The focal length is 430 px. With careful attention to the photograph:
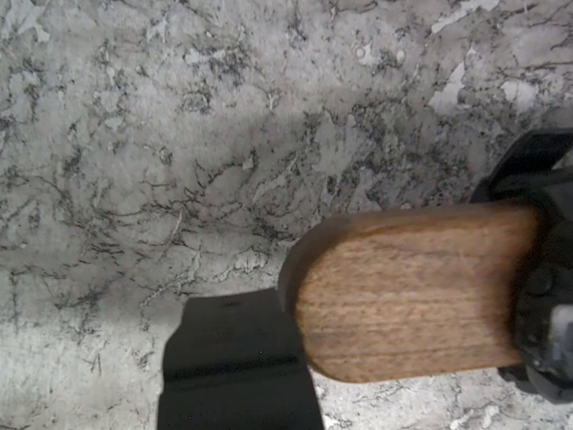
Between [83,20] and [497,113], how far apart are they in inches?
7.92

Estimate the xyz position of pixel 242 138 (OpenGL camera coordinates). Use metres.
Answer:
(-0.022, 0.032, -0.206)

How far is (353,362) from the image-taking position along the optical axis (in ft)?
0.422

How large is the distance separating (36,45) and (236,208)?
111mm

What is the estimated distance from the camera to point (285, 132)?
0.691ft

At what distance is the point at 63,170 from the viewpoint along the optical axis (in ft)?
0.623

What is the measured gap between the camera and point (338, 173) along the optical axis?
0.701ft

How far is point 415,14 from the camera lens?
0.227m

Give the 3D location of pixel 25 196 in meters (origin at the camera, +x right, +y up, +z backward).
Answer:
(-0.118, 0.007, -0.186)

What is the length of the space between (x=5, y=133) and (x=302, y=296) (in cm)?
15.6

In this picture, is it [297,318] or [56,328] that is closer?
[297,318]

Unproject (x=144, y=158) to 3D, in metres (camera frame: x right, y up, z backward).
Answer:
(-0.066, 0.023, -0.197)

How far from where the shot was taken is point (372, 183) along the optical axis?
0.711 ft

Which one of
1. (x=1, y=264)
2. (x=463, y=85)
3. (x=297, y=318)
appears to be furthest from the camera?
(x=463, y=85)

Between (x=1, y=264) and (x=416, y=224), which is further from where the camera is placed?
(x=1, y=264)

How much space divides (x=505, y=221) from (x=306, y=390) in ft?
0.280

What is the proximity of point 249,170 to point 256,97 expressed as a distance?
0.032 m

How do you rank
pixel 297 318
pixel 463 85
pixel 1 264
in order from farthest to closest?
1. pixel 463 85
2. pixel 1 264
3. pixel 297 318

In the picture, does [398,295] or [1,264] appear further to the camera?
[1,264]

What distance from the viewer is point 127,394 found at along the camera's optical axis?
0.607ft

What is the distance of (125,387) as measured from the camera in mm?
185

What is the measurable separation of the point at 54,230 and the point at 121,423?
9.0cm

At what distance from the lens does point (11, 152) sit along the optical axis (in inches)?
7.34
